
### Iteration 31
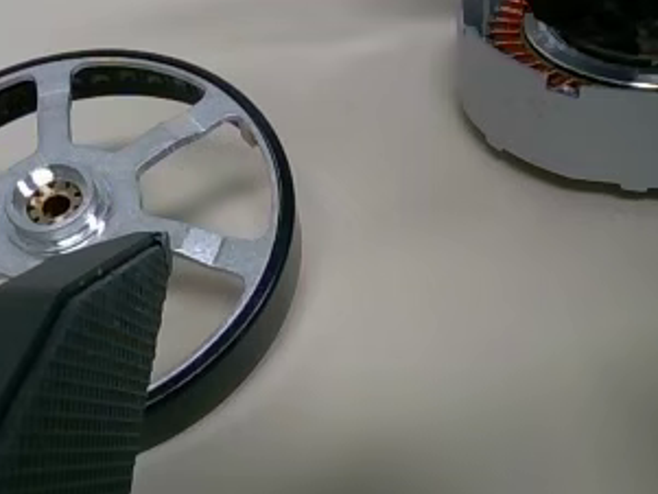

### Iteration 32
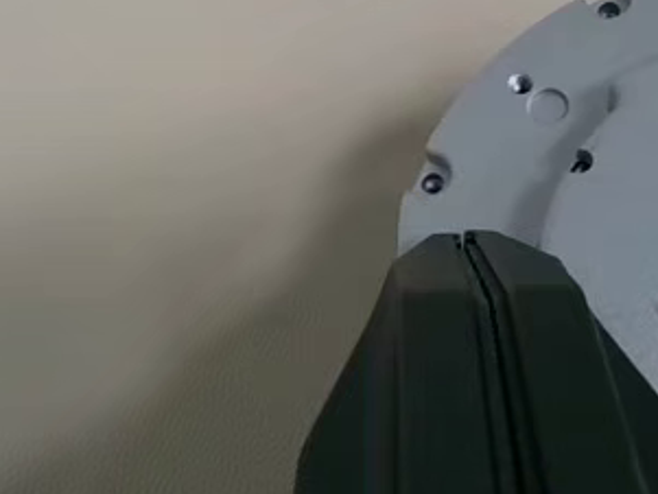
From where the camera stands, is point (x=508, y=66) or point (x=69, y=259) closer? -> point (x=508, y=66)
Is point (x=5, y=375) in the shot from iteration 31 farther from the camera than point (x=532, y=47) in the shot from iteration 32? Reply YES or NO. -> NO
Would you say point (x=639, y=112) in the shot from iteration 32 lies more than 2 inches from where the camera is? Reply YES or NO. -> YES
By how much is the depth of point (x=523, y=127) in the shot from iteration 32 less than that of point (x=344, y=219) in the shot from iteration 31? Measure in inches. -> 3.6 inches
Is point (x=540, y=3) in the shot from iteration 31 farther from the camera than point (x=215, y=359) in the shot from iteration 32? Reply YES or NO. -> YES
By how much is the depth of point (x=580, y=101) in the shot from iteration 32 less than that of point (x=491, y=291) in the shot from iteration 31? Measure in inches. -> 2.8 inches
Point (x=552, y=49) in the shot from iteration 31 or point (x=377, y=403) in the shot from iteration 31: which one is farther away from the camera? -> point (x=552, y=49) in the shot from iteration 31
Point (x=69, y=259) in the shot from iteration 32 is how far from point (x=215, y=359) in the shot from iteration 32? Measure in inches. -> 1.1 inches
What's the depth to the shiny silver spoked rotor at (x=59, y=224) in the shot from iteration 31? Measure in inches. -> 6.0 inches
